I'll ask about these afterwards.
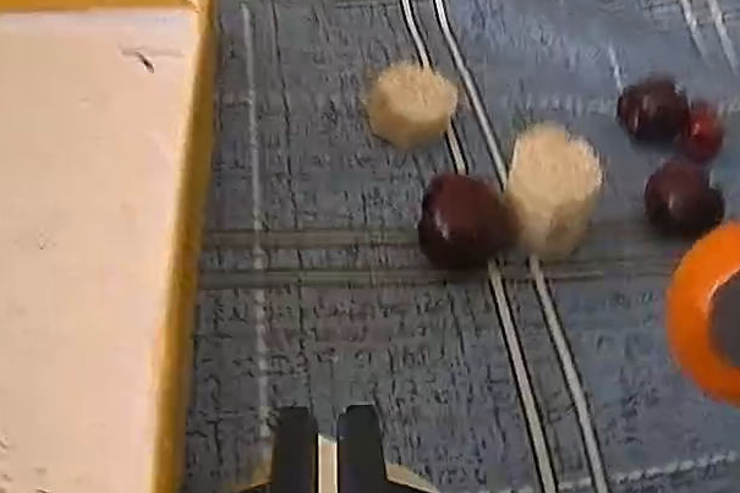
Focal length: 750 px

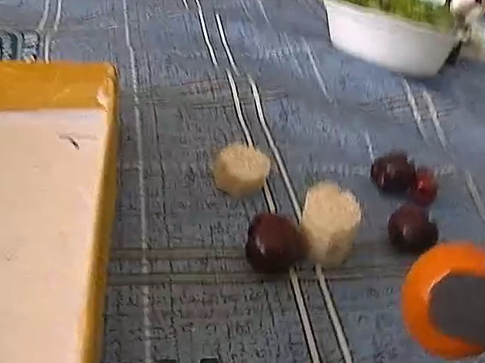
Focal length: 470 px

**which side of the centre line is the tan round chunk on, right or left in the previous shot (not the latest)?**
right

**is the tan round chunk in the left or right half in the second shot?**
right

